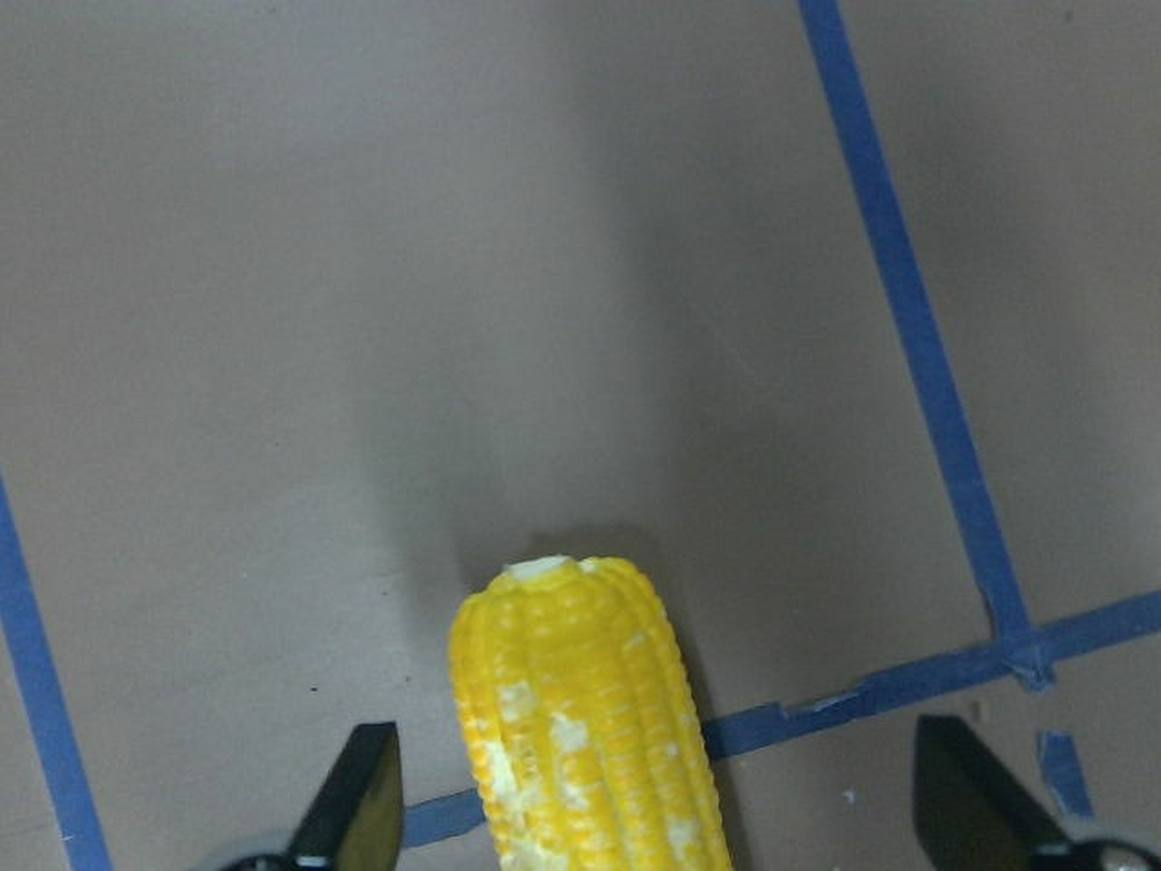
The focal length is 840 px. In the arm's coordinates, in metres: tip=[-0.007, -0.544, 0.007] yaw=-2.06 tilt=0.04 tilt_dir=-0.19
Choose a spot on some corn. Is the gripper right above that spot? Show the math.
Corn: pixel (574, 703)
Going straight down, the gripper lands at: (647, 723)
Error right in the picture ≈ -0.015 m
Error up in the picture ≈ 0.005 m
Picture right, in the arm's axes = (cos(yaw), sin(yaw)) = (cos(-2.06), sin(-2.06)) = (-0.470, -0.883)
Picture up, in the arm's axes = (-sin(yaw), cos(yaw)) = (0.883, -0.470)
Move = error right × picture right + error up × picture up = -0.015 × (-0.470, -0.883) + 0.005 × (0.883, -0.470) = (0.011, 0.011) m
Target = tip + move = (-0.007, -0.544) + (0.011, 0.011) = (0.004, -0.533) m
Distance to move = √(0.011² + 0.011²) = 0.016 m
Lined up (within 0.02 m)? 0.016 < 0.02, so yes
